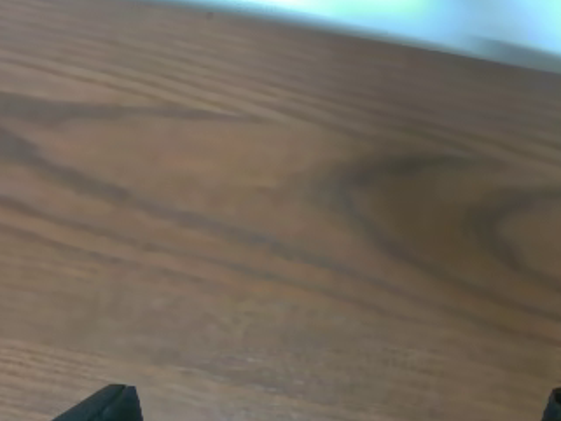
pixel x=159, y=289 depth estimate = 31.0 centimeters
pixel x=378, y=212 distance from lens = 31.3 centimeters
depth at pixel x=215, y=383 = 29.4 centimeters
